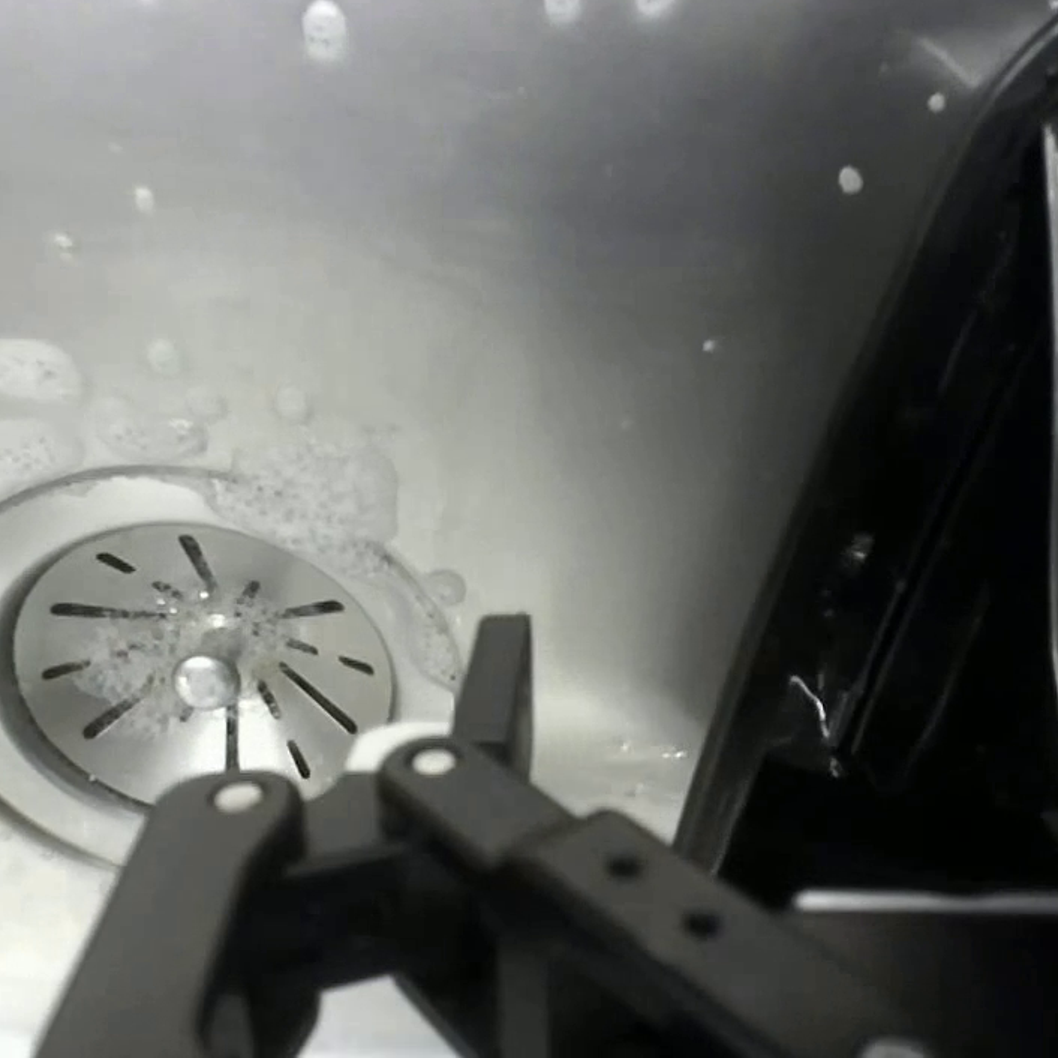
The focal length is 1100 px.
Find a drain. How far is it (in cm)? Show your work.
Location: (198, 648)
Edges: (15, 673), (385, 646)
Apparent size = √((385 − 15)² + (673 − 646)²) = 371 px
Actual size ≈ 7.8 cm
Depth = focal length × actual size ÷ apparent size = 1100 × 7.8 ÷ 371 = 23.1 cm
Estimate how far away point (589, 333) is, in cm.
20.0
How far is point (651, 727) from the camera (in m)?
0.25
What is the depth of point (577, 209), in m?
0.19
